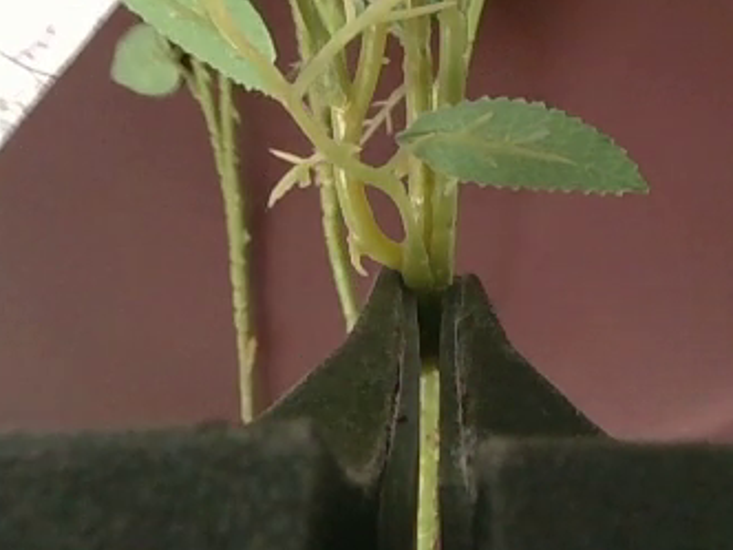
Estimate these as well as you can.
Prompt: the spot at (20, 261) further than 10 in from cam
(Y/N)
Response: Y

Prompt: Not the pixel distance, the real one: how far is the spot at (118, 281) from the spot at (20, 261) in inches? Number only.
Response: 3

Prompt: What distance is the spot at (118, 281) from the camera at in inches? Number only.
Response: 16

Prompt: Where along the depth axis is the spot at (51, 294), counting from the camera in inches? Number only.
Response: 17

Prompt: How far does the camera sit from the spot at (621, 372) in inches? Number only.
Response: 11

